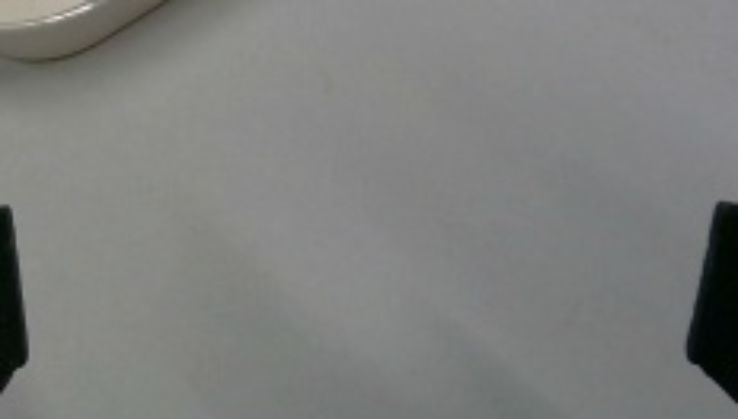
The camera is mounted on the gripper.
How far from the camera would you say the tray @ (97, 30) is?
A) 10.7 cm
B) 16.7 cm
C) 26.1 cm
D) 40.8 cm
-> B
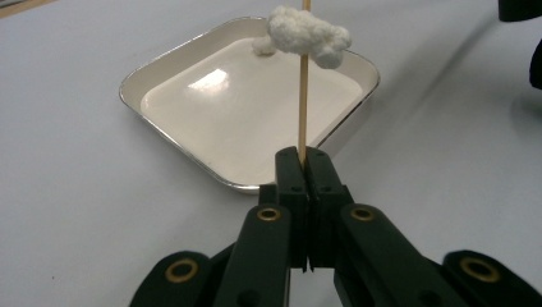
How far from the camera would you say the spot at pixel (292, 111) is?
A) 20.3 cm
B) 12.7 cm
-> A
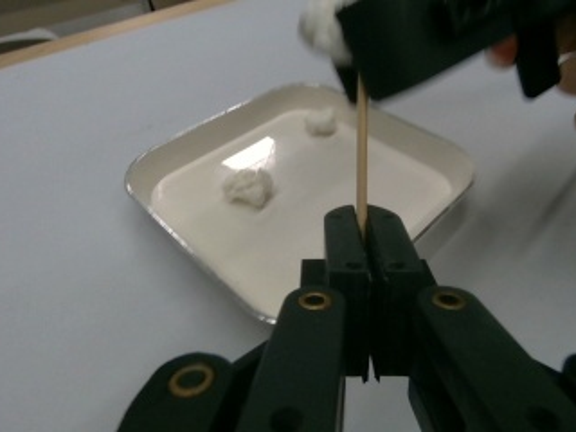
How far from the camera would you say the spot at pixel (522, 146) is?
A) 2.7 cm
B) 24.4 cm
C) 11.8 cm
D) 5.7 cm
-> B
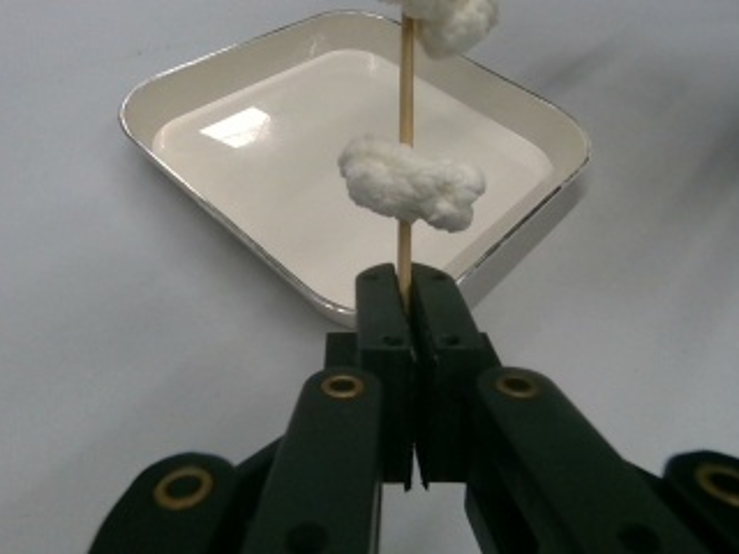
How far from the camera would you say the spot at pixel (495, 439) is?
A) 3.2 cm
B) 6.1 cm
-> B
